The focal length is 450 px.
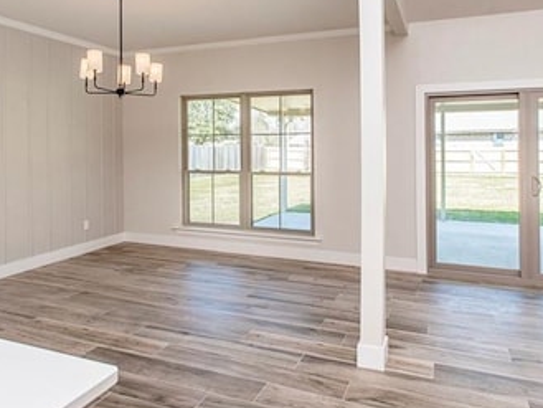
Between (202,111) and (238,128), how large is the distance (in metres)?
0.60

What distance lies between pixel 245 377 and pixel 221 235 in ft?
10.4

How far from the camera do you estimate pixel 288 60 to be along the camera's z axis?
5.38 metres

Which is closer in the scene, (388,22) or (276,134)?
(388,22)

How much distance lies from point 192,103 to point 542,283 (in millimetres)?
4519

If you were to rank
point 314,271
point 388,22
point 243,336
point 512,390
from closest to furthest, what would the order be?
point 512,390, point 243,336, point 388,22, point 314,271

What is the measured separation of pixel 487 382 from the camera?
2810 mm

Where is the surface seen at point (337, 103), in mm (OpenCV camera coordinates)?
(767, -1202, 5219)

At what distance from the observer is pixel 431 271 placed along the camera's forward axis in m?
4.98

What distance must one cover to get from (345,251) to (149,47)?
12.0 ft

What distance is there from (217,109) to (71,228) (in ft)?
7.73

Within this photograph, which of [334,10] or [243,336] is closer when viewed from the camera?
[243,336]

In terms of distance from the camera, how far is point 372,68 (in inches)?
107

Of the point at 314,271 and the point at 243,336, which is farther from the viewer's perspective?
the point at 314,271

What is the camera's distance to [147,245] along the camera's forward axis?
625 centimetres

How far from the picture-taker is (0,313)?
3.75 m

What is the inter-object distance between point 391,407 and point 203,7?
363 cm

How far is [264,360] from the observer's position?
3.04 meters

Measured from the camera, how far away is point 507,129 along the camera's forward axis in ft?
15.2

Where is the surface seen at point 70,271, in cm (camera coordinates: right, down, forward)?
(-219, 70, 496)

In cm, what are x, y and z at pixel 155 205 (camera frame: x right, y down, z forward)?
(-161, -1, 628)

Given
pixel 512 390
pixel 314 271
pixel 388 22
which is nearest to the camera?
pixel 512 390

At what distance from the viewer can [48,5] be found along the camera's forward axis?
159 inches
